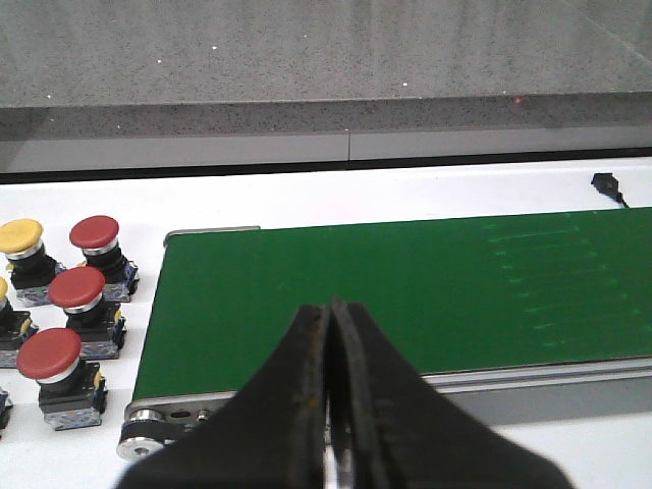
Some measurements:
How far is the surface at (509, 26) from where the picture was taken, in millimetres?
About 710 mm.

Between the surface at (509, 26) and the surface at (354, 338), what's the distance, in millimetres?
About 728 mm, straight-line.

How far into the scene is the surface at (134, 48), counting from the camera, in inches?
That's 25.5 in.

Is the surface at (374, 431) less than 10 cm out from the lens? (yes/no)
Yes.

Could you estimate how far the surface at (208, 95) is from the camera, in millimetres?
It's roughly 549 mm from the lens.

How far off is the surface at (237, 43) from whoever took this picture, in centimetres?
About 66.1 cm from the camera.

